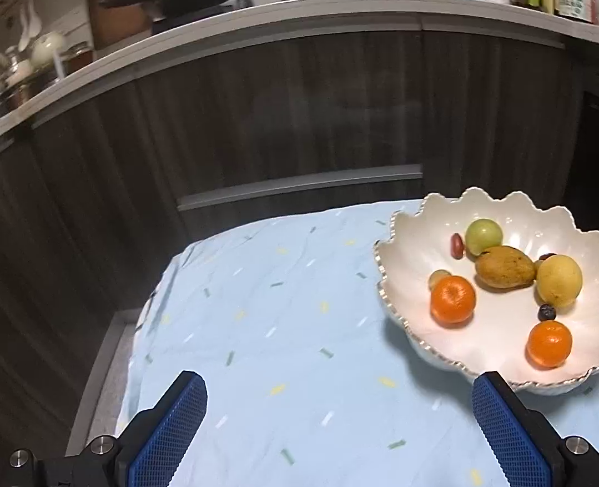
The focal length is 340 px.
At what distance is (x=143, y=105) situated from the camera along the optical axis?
654 mm

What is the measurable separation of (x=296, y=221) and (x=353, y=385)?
0.286m

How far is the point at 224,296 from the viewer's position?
41.0 cm

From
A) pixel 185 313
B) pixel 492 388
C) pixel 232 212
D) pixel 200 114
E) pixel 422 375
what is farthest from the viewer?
pixel 232 212

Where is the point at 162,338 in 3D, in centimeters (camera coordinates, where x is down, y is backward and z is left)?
(10.6, -36.4, 16.2)

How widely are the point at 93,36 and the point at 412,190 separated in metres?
1.284

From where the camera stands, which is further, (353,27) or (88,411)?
(88,411)

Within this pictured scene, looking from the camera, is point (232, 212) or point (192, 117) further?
point (232, 212)

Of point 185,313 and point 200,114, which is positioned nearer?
point 185,313

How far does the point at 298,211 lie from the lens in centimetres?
82.1

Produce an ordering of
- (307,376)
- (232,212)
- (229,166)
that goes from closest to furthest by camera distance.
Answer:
(307,376)
(229,166)
(232,212)

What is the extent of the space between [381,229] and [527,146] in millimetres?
536

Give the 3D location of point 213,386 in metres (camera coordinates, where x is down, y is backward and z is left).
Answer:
(0.138, -0.307, 0.088)

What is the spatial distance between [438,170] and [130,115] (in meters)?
0.720

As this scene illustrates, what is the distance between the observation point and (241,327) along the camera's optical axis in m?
0.365

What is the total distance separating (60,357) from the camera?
2.395ft

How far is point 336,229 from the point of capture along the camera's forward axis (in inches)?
19.19

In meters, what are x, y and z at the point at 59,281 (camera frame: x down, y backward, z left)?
(0.083, -0.785, 0.684)

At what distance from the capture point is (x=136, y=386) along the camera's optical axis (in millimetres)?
312

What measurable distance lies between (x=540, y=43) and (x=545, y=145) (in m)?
0.272

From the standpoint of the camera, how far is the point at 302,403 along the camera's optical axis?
0.280m

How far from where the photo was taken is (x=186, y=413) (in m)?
0.090

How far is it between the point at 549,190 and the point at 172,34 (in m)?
0.981
